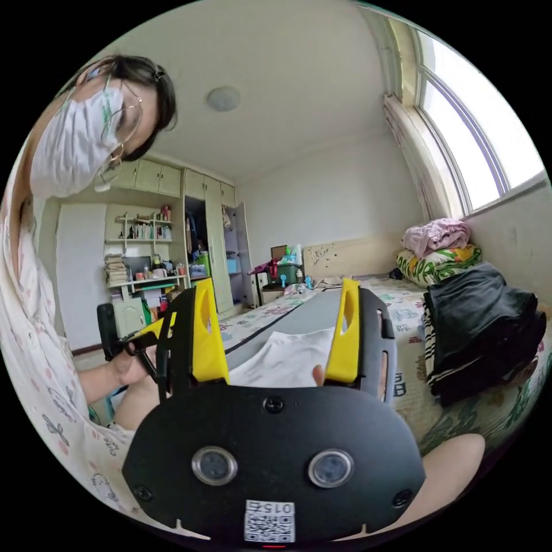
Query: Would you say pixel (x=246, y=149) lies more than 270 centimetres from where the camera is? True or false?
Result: True
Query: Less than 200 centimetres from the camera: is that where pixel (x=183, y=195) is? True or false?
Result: False
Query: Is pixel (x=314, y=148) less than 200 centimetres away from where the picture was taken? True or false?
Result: False
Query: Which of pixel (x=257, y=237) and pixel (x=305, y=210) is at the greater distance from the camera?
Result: My answer is pixel (x=257, y=237).
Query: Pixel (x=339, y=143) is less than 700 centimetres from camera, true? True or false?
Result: True
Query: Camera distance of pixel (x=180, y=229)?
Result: It's about 450 centimetres away.
